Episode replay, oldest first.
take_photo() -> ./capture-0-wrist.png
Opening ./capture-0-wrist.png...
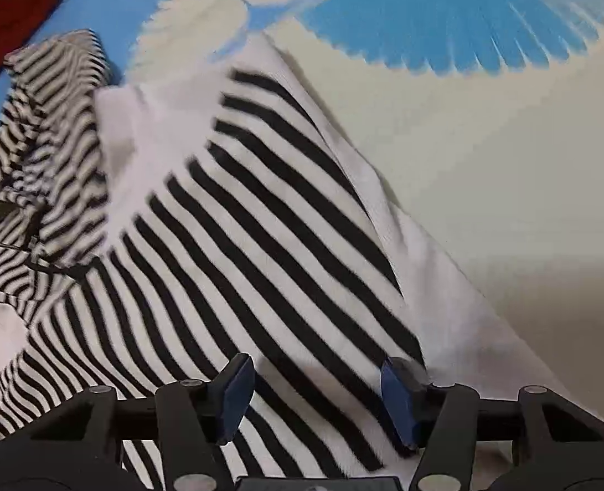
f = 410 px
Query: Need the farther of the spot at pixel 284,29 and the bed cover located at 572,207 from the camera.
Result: The spot at pixel 284,29
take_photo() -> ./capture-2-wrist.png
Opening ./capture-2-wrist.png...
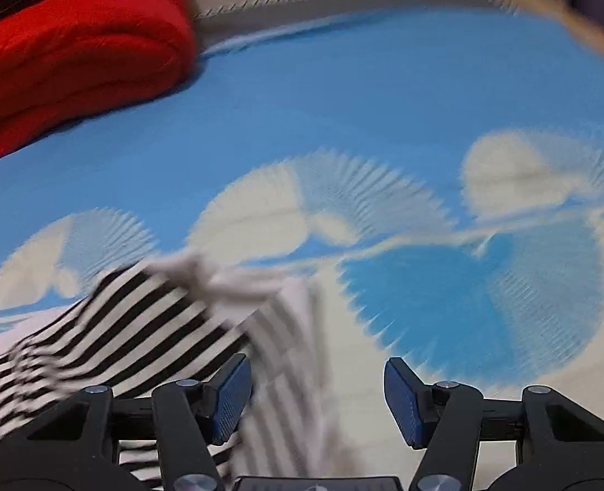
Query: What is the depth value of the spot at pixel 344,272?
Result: 37.7 cm
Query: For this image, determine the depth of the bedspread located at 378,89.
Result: 59.3 cm
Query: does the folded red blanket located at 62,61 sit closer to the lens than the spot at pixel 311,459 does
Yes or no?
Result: No
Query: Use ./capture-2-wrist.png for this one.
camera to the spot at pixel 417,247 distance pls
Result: 38.3 cm
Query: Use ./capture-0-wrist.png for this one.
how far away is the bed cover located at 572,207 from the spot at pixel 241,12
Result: 28.5 cm
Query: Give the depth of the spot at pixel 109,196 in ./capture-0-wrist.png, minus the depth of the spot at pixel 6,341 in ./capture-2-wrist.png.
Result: -8.0 cm
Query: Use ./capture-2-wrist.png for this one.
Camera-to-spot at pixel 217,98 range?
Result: 64.7 cm
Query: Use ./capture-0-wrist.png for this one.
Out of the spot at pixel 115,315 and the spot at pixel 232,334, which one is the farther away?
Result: The spot at pixel 115,315
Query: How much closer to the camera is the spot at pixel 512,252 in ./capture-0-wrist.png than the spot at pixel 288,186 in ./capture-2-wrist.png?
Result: 28.9 cm
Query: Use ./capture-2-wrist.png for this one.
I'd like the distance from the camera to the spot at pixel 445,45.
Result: 69.1 cm
